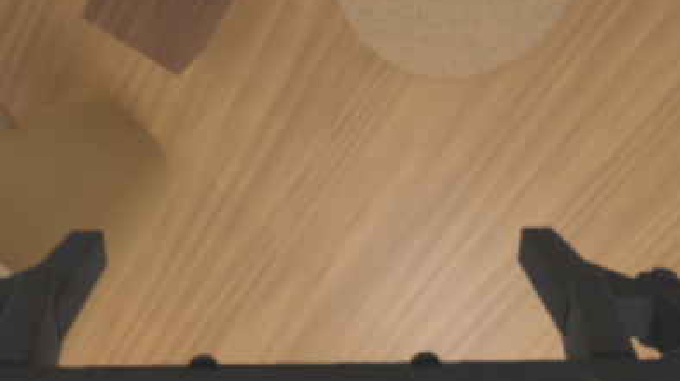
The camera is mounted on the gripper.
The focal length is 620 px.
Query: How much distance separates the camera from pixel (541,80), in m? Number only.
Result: 0.240
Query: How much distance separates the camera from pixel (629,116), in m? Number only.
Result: 0.245
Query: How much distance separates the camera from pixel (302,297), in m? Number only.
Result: 0.286
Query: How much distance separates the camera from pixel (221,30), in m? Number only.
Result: 0.234
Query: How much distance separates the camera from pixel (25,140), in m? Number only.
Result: 0.206
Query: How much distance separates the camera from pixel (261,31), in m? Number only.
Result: 0.234
